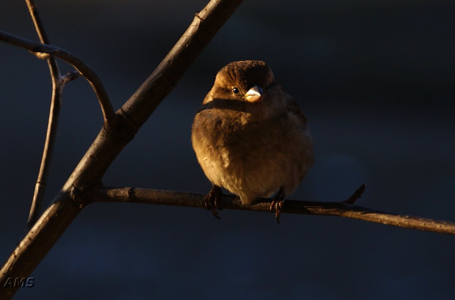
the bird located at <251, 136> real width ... 7 cm
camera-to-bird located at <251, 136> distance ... 50 cm
